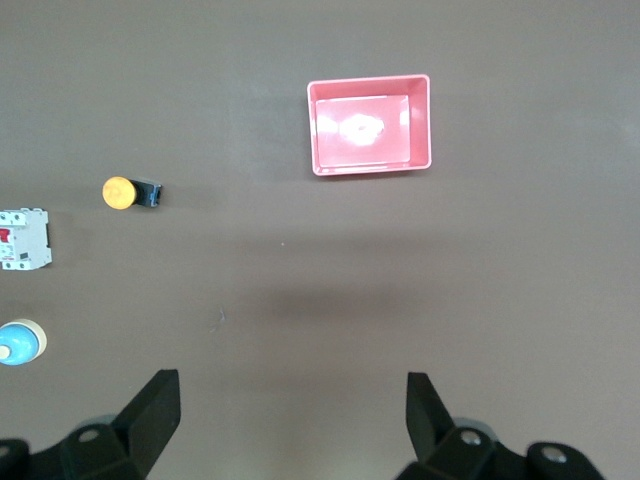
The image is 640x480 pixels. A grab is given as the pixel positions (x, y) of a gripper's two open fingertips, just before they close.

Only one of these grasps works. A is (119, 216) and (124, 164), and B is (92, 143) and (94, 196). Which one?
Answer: A

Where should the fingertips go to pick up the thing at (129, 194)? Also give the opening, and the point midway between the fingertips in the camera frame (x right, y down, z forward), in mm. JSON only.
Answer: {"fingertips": [[124, 171], [127, 212]], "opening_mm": 51, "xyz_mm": [-249, -63, 487]}

